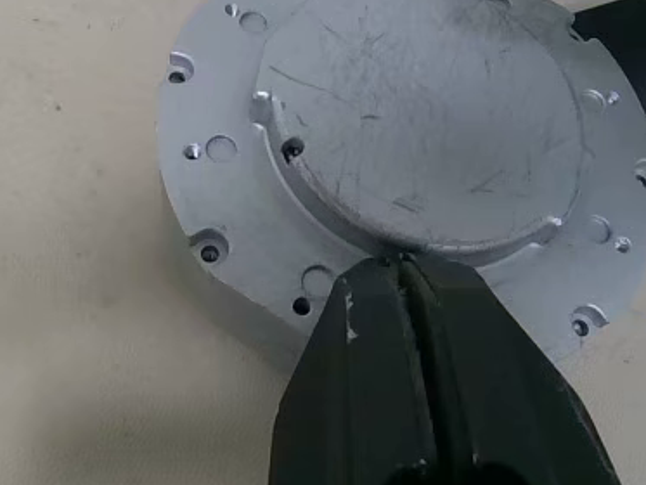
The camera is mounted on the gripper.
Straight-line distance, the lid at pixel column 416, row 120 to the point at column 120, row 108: 6.5 cm.
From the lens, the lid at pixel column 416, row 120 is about 10.9 cm away.
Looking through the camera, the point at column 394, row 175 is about 10.4 cm away.
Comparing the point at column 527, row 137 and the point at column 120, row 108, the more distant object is the point at column 120, row 108.
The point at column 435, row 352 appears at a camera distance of 7.3 cm.
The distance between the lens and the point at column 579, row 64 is 12.7 cm.
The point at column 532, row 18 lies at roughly 12.9 cm from the camera.
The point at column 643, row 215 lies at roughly 11.7 cm from the camera.
